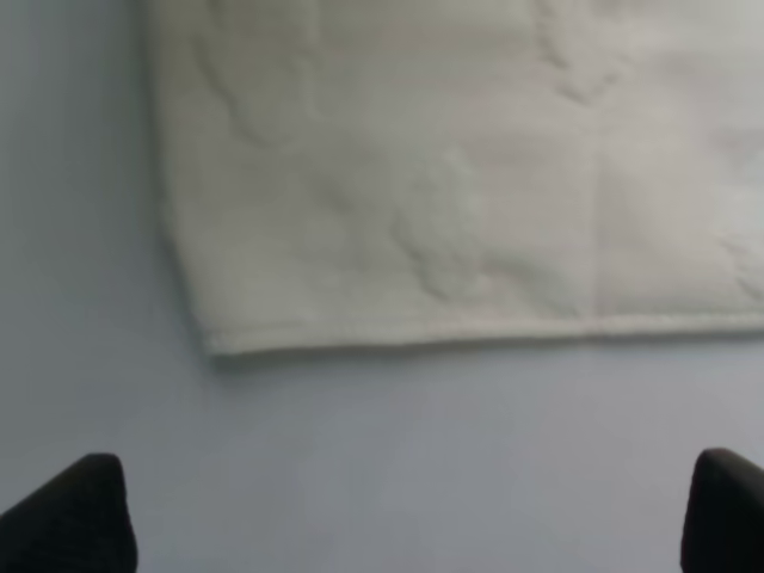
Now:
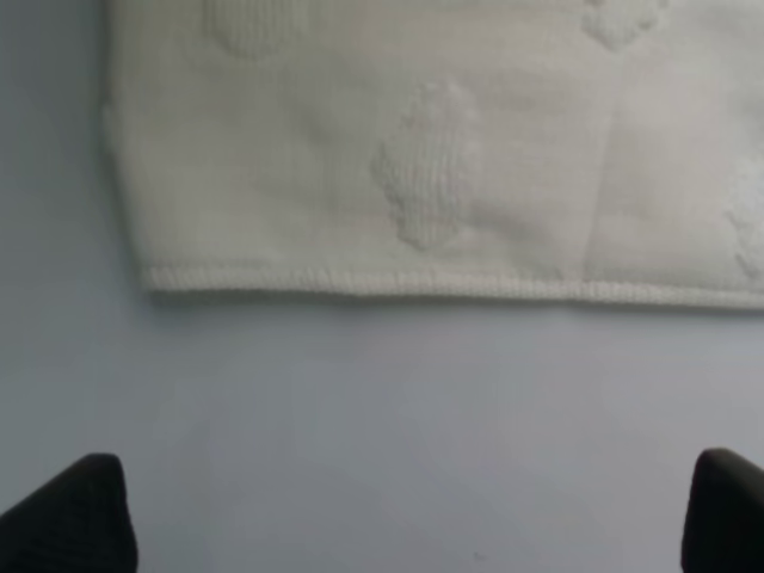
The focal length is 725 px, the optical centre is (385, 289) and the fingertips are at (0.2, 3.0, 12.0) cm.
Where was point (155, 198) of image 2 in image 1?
[208, 272]
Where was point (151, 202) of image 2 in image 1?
[205, 276]
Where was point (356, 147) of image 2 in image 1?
[374, 214]
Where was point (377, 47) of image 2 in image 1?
[380, 125]
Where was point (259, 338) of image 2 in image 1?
[309, 390]
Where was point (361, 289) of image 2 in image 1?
[395, 338]
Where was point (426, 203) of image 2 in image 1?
[443, 257]
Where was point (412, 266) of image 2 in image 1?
[438, 314]
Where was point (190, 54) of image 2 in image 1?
[224, 145]
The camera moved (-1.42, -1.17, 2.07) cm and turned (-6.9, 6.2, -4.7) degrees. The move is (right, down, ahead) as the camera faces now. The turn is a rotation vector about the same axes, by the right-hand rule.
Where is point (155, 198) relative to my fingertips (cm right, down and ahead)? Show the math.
Match in image 1: (208, 272)
Lens distortion: small
Corrected for the turn = (208, 272) rotated by (6.9, -6.2, 4.7) degrees = (125, 163)
Disparity in y = 163 − 198 = -35 px
Pixels from centre = 163 − 289 = -126 px
Depth = (focal length × move down − pixels from centre × move ahead) ÷ disparity = (725 × (-1.17) − (-126) × 2.07) ÷ (-35) = (-848.25 − (-260.82)) ÷ (-35) = -587.43 ÷ (-35) = 16.8 cm
Right of the camera = (x − centre x) × depth ÷ focal length = (155 − 385) × 16.8 ÷ 725 = -5.3 cm
Down from the camera = (y − centre y) × depth ÷ focal length = (198 − 289) × 16.8 ÷ 725 = -2.1 cm
From the fingertips = (right, down, depth) − fingertips = (-5.3, -2.1, 16.8) − (0.2, 3.0, 12.0) = (-5.5, -5.1, 4.8) cm
Is that point where the fingertips would close? no
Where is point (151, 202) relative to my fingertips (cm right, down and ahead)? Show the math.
Match in image 1: (205, 276)
Lens distortion: small
Corrected for the turn = (205, 276) rotated by (6.9, -6.2, 4.7) degrees = (122, 167)
Disparity in y = 167 − 202 = -35 px
Pixels from centre = 167 − 289 = -122 px
Depth = (focal length × move down − pixels from centre × move ahead) ÷ disparity = (725 × (-1.17) − (-122) × 2.07) ÷ (-35) = (-848.25 − (-252.54)) ÷ (-35) = -595.71 ÷ (-35) = 17.0 cm
Right of the camera = (x − centre x) × depth ÷ focal length = (151 − 385) × 17.0 ÷ 725 = -5.5 cm
Down from the camera = (y − centre y) × depth ÷ focal length = (202 − 289) × 17.0 ÷ 725 = -2.0 cm
From the fingertips = (right, down, depth) − fingertips = (-5.5, -2.0, 17.0) − (0.2, 3.0, 12.0) = (-5.7, -5.0, 5.0) cm
Is that point where the fingertips would close? no
